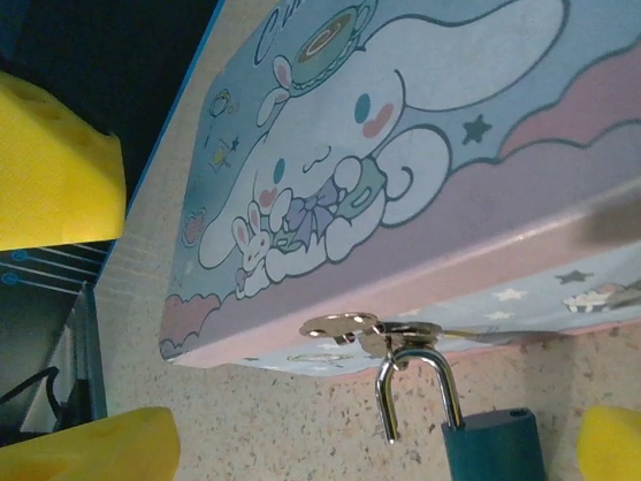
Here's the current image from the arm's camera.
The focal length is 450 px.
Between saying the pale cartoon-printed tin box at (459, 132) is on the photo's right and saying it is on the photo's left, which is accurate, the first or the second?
the first
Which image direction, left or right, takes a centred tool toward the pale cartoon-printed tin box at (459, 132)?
right
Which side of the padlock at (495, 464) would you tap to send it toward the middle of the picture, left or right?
right
